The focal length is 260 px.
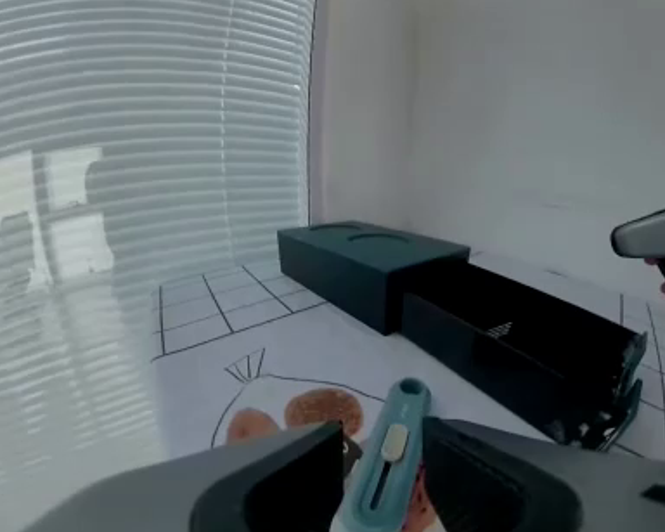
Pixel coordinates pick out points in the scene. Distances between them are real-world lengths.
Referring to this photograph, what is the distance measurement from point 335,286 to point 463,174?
17.61 inches

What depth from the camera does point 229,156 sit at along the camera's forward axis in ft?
1.42

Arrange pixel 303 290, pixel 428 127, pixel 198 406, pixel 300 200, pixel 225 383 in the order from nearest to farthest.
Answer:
pixel 198 406
pixel 225 383
pixel 303 290
pixel 300 200
pixel 428 127

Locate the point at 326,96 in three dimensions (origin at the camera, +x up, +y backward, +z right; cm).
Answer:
(33.6, -48.3, -2.0)

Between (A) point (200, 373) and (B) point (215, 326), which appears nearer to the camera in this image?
(A) point (200, 373)

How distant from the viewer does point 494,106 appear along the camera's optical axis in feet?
1.47

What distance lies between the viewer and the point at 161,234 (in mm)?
397

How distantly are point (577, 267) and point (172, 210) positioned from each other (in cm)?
70.9

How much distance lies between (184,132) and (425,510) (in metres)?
0.52

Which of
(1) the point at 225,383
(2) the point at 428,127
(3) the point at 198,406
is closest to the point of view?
(3) the point at 198,406

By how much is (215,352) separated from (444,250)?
0.848 feet

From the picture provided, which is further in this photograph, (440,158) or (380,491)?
(440,158)

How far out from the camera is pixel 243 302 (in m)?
0.32

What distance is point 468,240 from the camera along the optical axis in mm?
549

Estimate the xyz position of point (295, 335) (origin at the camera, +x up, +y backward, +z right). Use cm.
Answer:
(-6.6, -24.5, -3.7)

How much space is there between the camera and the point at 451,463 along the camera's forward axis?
59 millimetres

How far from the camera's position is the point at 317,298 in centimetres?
31.7

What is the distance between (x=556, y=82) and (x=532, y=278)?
0.38 meters

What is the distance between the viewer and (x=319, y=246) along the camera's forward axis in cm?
30.4

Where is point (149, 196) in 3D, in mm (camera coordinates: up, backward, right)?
(111, -376, -284)

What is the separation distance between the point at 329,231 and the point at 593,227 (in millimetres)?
461

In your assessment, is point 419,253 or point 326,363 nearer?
point 326,363

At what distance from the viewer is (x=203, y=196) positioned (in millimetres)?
424
